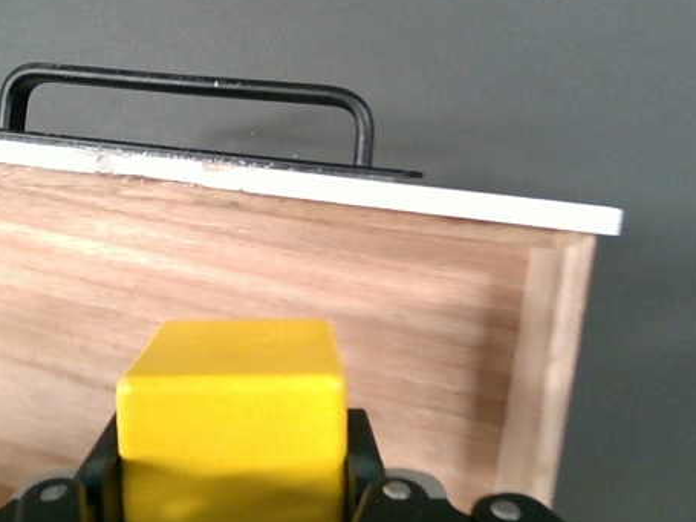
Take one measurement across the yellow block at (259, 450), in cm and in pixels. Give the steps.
Physical span ~ 4.9 cm
Edges: (120, 452), (345, 449)
Span in the image = sqrt((345 - 120)**2 + (452 - 449)**2) = 225 px
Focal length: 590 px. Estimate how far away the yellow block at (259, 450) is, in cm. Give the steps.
Distance from the camera = focal length * physical span / span in the image = 590 * 4.9 / 225 = 12.8 cm
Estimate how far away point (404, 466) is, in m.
0.27
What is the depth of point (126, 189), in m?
0.24
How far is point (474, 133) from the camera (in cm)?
35.9
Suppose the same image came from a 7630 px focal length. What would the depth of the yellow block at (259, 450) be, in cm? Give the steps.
Distance from the camera = focal length * physical span / span in the image = 7630 * 4.9 / 225 = 166.2 cm
